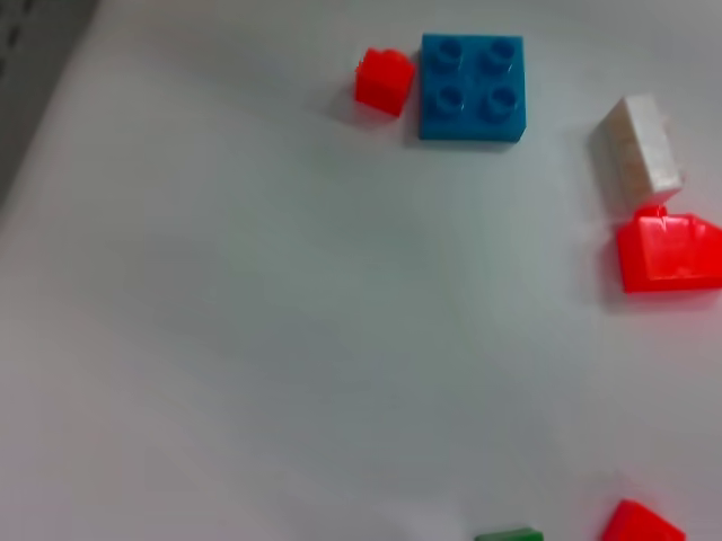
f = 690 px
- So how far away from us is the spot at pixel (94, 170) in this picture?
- Approximately 8.2 in.
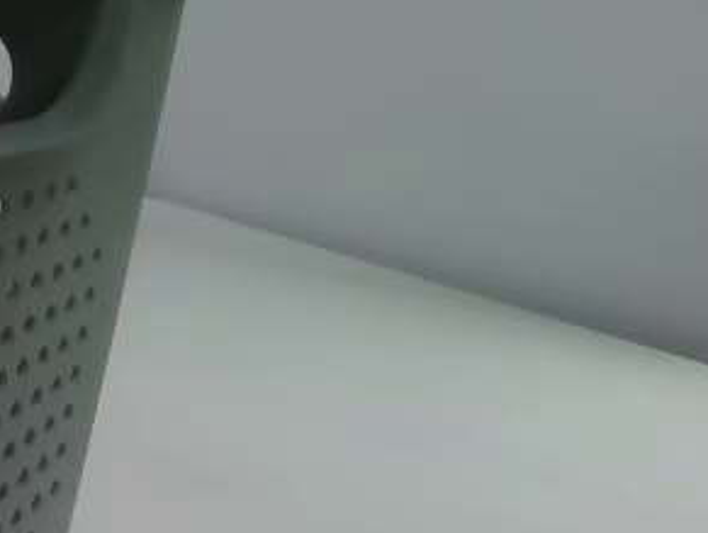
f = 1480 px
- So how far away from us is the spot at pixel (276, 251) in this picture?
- Approximately 32.9 in.
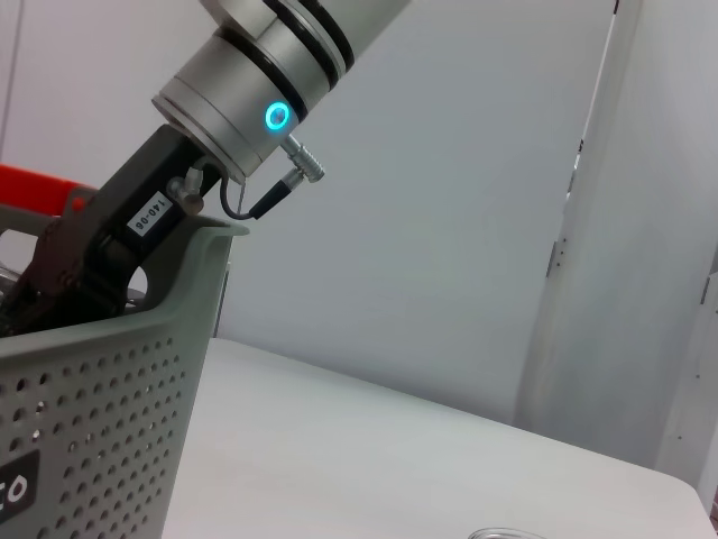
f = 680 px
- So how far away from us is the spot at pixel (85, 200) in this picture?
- Approximately 16.0 in.
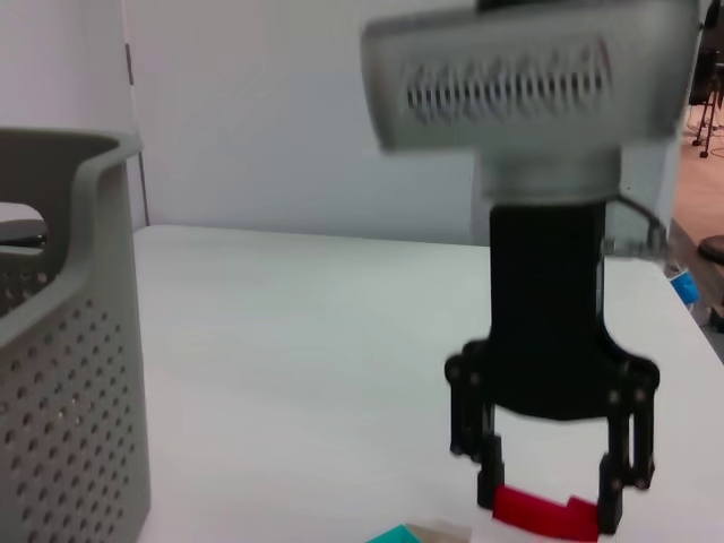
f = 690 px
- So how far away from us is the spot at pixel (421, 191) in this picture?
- Approximately 31.1 in.
